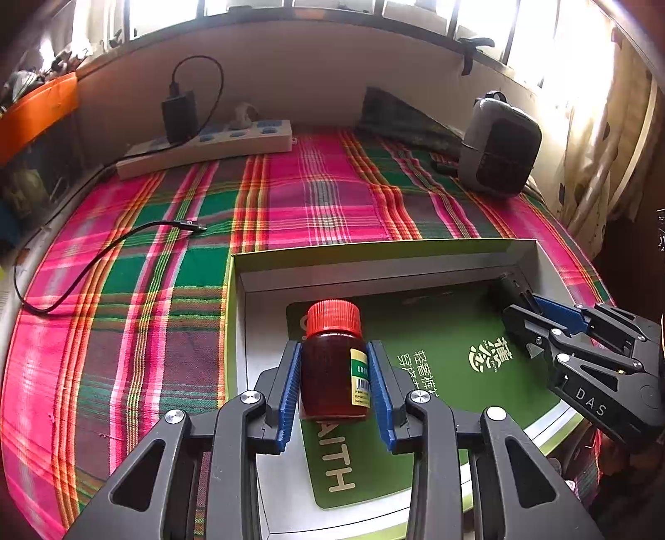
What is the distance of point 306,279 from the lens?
15.5cm

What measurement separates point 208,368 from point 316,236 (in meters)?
0.12

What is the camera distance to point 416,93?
33.7 centimetres

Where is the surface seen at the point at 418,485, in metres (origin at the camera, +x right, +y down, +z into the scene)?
(0.021, 0.049, 0.044)

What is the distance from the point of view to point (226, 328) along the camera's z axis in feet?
0.33

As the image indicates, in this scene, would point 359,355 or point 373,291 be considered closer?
point 359,355

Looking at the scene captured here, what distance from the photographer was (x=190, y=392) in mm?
115

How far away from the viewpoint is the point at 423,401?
7.4 centimetres

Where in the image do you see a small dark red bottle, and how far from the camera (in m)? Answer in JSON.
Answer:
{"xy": [333, 366], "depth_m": 0.102}

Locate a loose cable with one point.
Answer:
(104, 254)

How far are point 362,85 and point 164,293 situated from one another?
1.330ft

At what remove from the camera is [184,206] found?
21.3 cm

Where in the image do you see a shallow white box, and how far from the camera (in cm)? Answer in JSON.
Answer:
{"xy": [374, 272], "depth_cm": 16.1}

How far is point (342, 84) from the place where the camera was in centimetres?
31.9

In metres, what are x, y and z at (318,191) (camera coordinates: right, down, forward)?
(-0.012, -0.085, 0.230)

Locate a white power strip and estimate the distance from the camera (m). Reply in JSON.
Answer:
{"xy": [208, 148], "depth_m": 0.264}

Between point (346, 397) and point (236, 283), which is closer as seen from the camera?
point (346, 397)

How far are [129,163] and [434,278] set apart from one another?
38.6cm

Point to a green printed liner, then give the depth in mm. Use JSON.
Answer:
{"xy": [437, 366], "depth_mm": 137}

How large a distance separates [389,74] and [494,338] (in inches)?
16.26

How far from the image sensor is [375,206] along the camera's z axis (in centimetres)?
22.9

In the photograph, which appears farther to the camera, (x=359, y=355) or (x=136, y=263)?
(x=136, y=263)
